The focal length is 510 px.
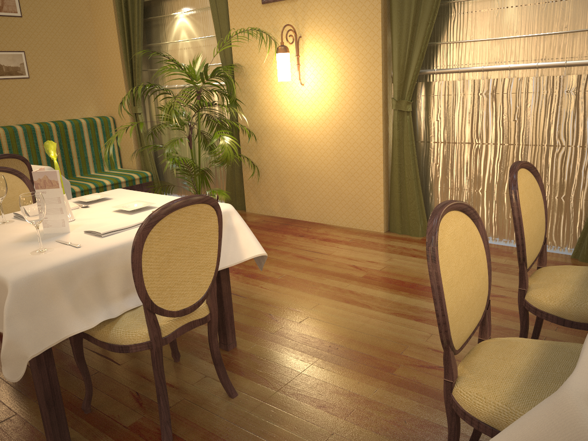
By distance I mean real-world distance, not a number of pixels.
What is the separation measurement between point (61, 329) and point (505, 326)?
2163 millimetres

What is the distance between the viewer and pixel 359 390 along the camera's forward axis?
2.25 metres

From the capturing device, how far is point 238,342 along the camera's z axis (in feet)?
8.94

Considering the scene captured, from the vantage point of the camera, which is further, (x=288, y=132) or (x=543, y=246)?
(x=288, y=132)

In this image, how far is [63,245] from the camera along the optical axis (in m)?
2.03

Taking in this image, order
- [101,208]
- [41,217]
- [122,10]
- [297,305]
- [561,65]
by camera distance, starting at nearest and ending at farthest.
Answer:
[41,217] → [101,208] → [297,305] → [561,65] → [122,10]

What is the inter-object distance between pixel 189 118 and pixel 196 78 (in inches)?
19.2

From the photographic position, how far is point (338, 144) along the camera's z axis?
14.8ft

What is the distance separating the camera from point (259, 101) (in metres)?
4.95

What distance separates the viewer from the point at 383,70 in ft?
13.5

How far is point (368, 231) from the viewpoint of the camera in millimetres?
4502

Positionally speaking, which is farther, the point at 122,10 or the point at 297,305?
the point at 122,10

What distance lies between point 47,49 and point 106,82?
757mm

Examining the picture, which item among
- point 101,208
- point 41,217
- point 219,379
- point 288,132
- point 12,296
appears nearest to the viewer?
point 12,296

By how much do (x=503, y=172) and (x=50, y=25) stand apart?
521 centimetres

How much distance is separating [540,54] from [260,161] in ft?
8.72

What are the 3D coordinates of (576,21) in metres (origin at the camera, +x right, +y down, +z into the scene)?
(1.88, -1.32, 3.39)

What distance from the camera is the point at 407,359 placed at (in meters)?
2.46

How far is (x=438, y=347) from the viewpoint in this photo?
8.39 feet

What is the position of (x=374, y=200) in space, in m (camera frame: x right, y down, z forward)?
(0.70, -0.18, 4.42)

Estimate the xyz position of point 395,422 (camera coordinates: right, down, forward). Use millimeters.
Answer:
(405, 805, 2025)

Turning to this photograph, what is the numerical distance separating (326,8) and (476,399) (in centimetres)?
364

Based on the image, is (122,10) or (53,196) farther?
(122,10)
